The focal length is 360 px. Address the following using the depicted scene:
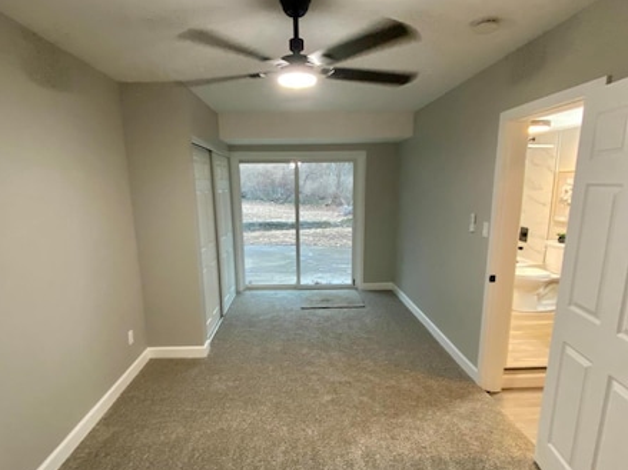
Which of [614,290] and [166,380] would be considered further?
[166,380]

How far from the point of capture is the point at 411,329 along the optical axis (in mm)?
3947

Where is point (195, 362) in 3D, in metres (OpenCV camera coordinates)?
(-1.09, 1.18, 3.21)

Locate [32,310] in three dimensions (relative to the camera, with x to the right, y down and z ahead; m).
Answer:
(-1.49, 0.41, 1.85)

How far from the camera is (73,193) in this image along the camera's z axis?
2254mm

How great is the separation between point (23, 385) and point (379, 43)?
2.65 meters

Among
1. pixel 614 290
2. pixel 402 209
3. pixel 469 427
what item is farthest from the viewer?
pixel 402 209

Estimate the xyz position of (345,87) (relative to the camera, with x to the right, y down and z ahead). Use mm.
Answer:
(271, -1276, 3293)

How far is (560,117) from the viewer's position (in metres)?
3.93

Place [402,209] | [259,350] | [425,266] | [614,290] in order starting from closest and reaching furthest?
[614,290]
[259,350]
[425,266]
[402,209]

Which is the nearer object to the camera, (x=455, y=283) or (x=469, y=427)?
(x=469, y=427)

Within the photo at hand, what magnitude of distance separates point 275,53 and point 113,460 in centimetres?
266

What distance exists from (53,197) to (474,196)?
2.90 metres

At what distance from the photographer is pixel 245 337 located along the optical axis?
3736 millimetres

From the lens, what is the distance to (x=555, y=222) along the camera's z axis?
4.76 m

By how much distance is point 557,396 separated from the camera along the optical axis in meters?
1.83

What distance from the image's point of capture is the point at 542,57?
2.13m

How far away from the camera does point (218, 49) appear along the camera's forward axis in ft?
7.38

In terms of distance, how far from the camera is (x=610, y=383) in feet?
4.86

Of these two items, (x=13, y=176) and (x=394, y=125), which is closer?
(x=13, y=176)

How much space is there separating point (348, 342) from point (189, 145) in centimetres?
238

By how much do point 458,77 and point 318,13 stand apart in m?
1.64

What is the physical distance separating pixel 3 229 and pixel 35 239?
21 centimetres
